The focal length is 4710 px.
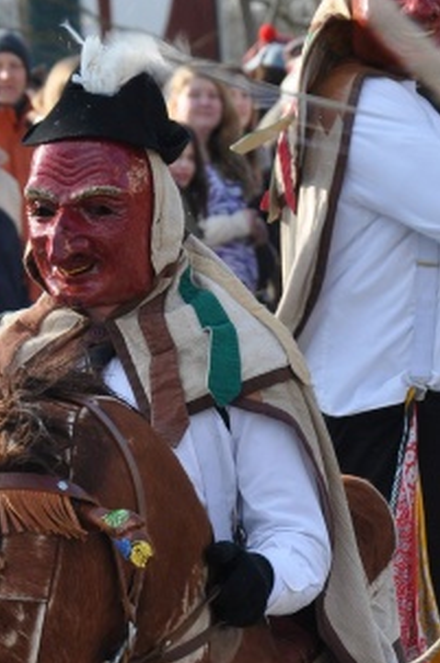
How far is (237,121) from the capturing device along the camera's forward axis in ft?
63.1

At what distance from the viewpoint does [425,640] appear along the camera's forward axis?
351 inches

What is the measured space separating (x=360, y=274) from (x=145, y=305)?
79.0 inches

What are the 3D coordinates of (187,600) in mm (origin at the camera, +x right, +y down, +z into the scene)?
(-43, 354, 6195)

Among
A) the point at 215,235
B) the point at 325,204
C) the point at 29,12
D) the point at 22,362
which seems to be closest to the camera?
the point at 22,362

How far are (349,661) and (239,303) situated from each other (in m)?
0.61

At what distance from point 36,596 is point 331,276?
359cm

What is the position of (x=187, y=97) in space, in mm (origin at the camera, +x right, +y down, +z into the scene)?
(-133, -946, 19030)

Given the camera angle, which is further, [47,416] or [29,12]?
[29,12]

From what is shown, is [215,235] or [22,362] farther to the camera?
[215,235]

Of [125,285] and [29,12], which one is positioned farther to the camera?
[29,12]

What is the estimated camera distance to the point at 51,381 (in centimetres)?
609

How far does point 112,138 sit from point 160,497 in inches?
39.5

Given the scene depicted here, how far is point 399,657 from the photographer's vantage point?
7.69 m

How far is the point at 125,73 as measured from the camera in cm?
710

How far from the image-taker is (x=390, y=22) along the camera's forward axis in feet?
29.2

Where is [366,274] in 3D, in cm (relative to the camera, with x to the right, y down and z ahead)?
(28, -11, 903)

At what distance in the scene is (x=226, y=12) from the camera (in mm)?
54087

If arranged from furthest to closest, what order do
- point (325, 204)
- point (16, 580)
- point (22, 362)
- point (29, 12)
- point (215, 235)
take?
point (29, 12) → point (215, 235) → point (325, 204) → point (22, 362) → point (16, 580)

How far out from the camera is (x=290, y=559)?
6648 mm

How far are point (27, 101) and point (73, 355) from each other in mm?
14212

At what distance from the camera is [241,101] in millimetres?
21360

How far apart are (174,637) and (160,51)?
4.77 feet
